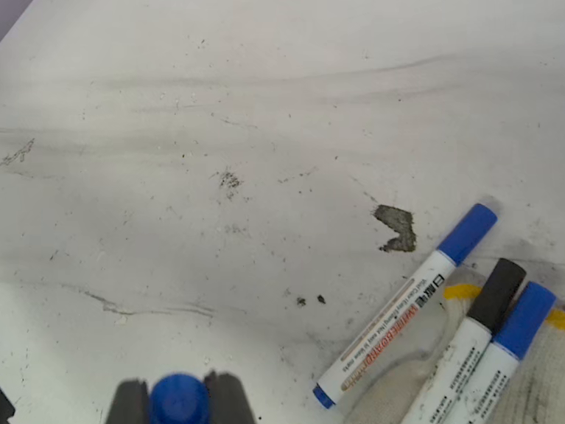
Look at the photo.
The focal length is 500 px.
Operator: Depth reading at the spot at (548, 371)? [m] Digits only.
Robot: 0.283
Operator: What is the depth value of the spot at (303, 167)? [m] Digits only.
Robot: 0.367
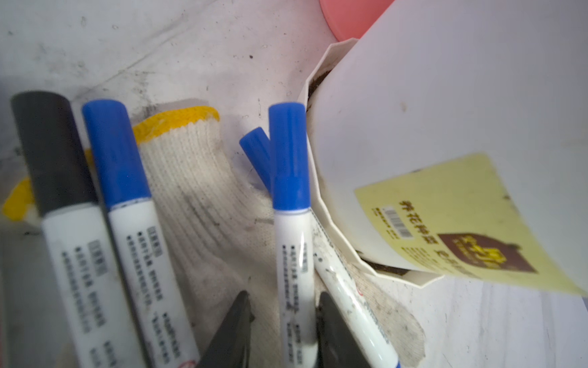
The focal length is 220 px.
Operator: Depth reading at the spot at (252, 354)? [m] Digits only.
Robot: 0.097
Operator: What is the depth value of the spot at (456, 55)? [m] Digits only.
Robot: 0.062
